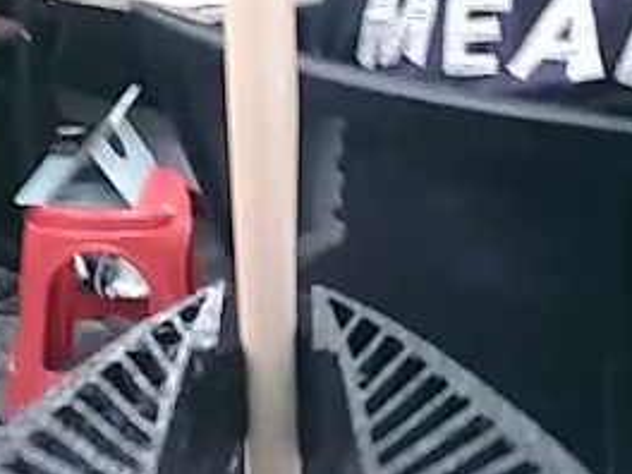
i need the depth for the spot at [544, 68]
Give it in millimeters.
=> I'd say 694 millimeters.
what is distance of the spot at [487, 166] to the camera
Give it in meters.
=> Its depth is about 0.651 meters.
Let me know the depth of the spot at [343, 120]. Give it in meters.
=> Its depth is about 0.707 meters.
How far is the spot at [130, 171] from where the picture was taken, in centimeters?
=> I'd estimate 135.7 centimeters.
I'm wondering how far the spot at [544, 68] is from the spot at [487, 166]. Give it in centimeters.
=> Around 9.1 centimeters, point to point.
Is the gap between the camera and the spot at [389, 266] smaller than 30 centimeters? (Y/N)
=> N
